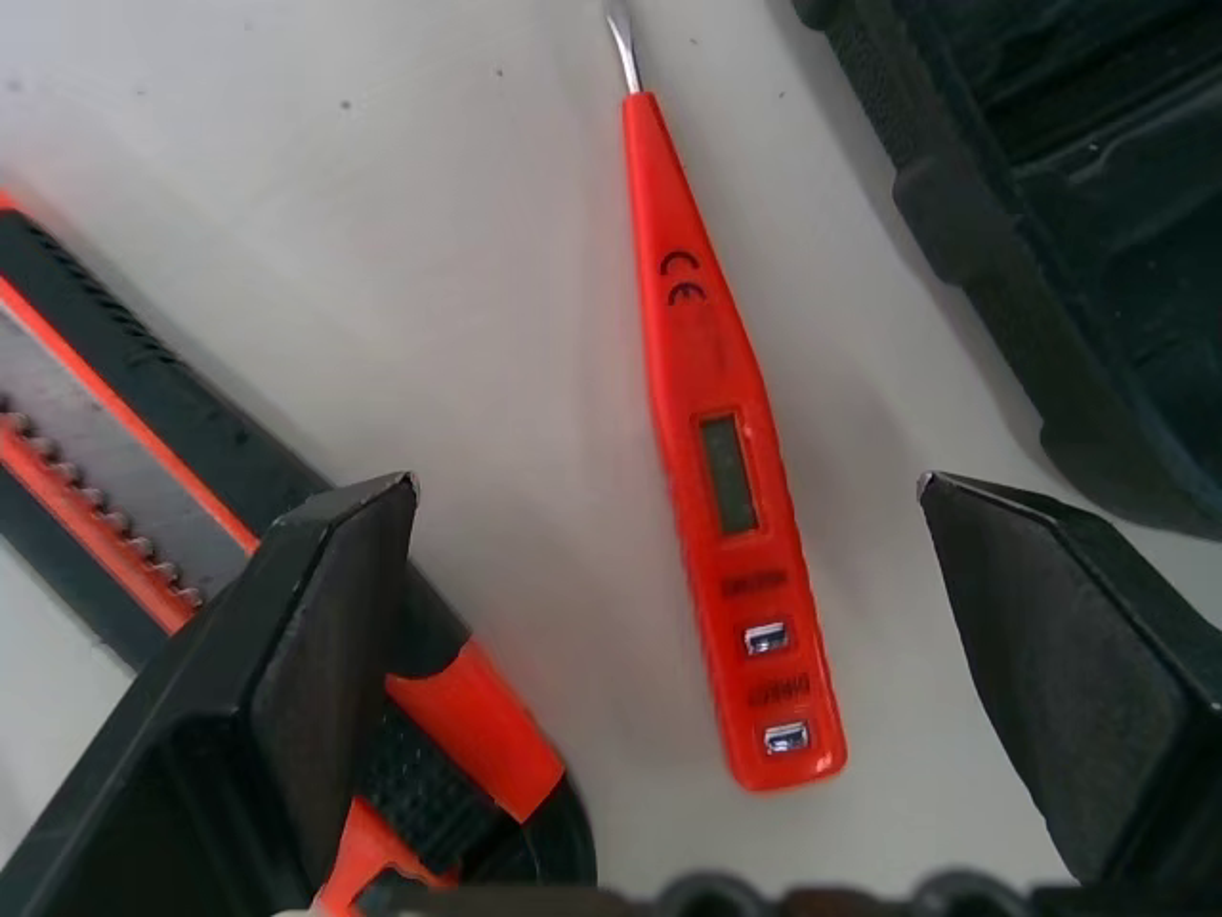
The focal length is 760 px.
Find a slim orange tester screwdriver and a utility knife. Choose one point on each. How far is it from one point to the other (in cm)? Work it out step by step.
Slim orange tester screwdriver: pixel (724, 447), depth ≈ 11.0 cm
Utility knife: pixel (180, 526), depth ≈ 10.6 cm
Gap across the image ≈ 7.8 cm
Depth gap = 11.0 - 10.6 = 0.4 cm
Straight-line distance = sqrt(gap across the image^2 + depth gap^2) = sqrt(7.8^2 + 0.4^2) = 7.8 cm
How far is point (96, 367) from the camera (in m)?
0.107
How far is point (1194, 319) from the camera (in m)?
0.121
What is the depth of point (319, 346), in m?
0.118
